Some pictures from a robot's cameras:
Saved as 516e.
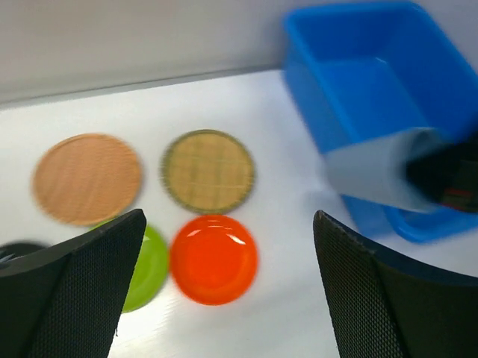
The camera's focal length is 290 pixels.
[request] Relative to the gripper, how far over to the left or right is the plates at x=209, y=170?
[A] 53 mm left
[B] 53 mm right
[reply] A
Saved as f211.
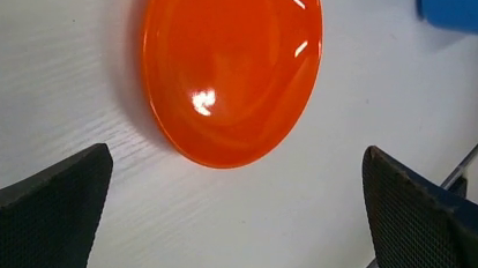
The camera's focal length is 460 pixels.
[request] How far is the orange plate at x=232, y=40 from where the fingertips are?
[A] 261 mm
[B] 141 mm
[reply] B
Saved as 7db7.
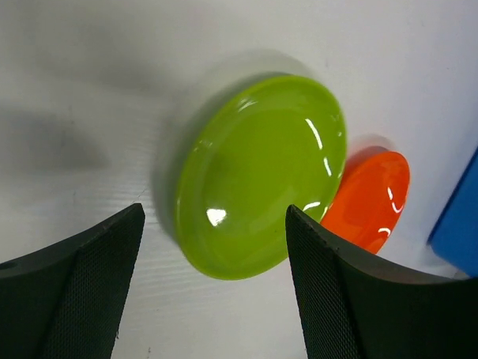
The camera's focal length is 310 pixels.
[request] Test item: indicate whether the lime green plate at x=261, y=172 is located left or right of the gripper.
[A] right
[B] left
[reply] A
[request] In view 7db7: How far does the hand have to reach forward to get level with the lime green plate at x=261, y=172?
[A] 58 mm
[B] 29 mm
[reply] A
